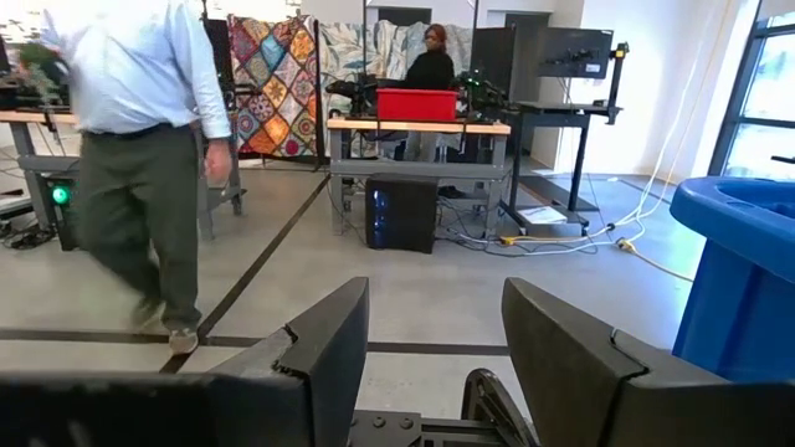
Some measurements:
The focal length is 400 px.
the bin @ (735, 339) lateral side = right
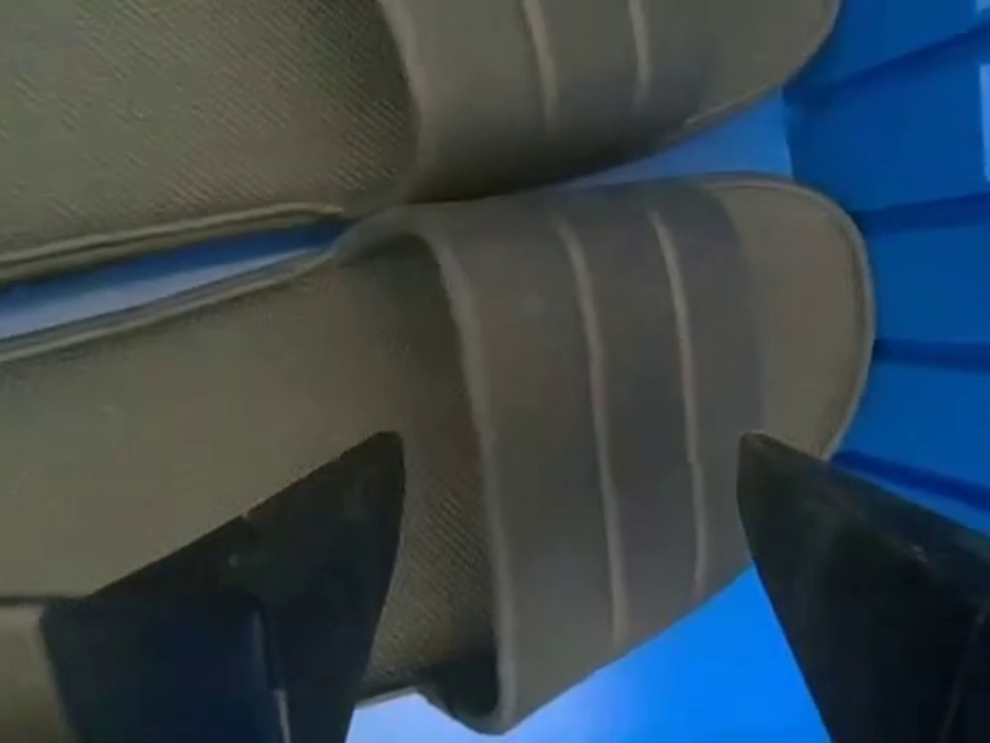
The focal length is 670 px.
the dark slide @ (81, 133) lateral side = left
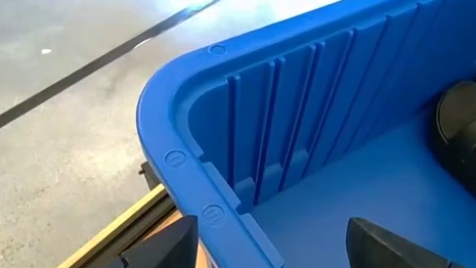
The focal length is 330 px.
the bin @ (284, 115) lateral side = right
